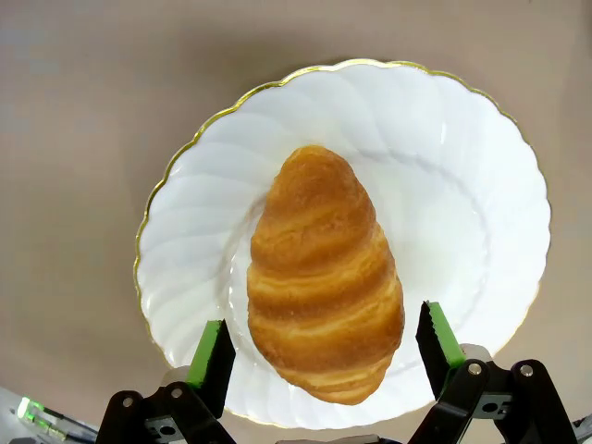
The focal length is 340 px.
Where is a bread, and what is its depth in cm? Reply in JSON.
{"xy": [324, 278], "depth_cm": 11.8}
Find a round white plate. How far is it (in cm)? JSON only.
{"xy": [463, 203], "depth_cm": 14.5}
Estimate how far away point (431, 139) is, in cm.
12.8
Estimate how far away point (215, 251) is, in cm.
14.4
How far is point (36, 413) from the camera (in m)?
0.344
